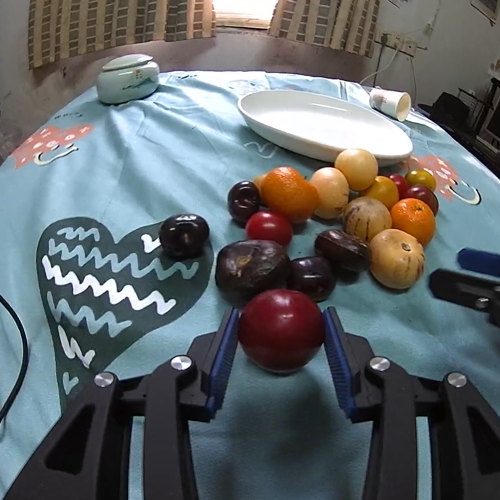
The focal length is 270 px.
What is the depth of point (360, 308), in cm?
16.9
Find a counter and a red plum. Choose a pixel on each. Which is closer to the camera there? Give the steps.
Counter: pixel (150, 144), depth ≈ 27.8 cm
Red plum: pixel (282, 335), depth ≈ 10.5 cm
Compare the depths: 10.5 < 27.8
Closer: red plum
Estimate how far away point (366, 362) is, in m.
0.08
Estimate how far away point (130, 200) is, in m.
0.21
